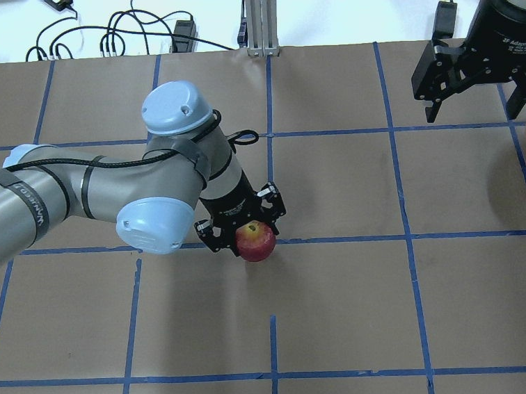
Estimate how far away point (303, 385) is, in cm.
77.5
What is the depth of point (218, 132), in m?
0.588
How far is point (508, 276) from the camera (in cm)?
83.2
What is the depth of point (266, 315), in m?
0.828
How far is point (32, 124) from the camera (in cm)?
103.3
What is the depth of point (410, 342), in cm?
79.6
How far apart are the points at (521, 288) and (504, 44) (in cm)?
52.0
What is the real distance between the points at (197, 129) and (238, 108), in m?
0.489
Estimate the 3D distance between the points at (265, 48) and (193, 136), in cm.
58.7
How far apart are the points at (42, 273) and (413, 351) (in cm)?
66.2
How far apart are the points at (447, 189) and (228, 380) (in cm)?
52.9
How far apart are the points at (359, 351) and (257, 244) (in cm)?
24.3
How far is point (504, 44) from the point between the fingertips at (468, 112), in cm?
14.3
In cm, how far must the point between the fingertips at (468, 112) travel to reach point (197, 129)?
31.5
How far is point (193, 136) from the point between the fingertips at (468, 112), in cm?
32.1
